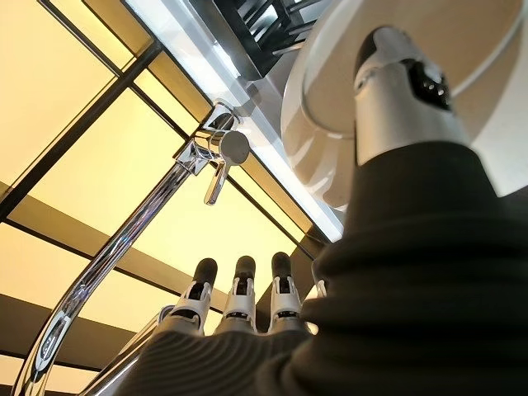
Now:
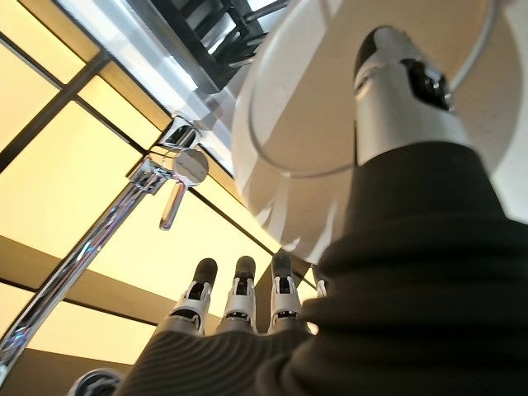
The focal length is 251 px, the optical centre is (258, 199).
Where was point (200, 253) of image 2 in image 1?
[231, 238]
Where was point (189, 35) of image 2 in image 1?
[239, 25]
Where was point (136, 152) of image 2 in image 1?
[180, 137]
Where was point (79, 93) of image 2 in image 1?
[135, 81]
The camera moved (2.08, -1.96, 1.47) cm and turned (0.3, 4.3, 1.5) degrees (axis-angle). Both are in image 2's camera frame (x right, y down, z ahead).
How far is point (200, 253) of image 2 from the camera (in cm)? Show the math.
In image 1: (231, 238)
Lens distortion: small
Without the rotation = (231, 238) rotated by (-0.3, -4.3, -1.5) degrees = (213, 241)
Disparity in x = 213 - 200 = 13 px
Pixels from centre = 213 - 258 = -45 px
Depth = (focal length · move right - pixels from centre · move ahead) / disparity = (251 · 2.08 - (-45) · 1.47) / 13 = (522.08 - (-66.15)) / 13 = 588.23 / 13 = 45.2 cm
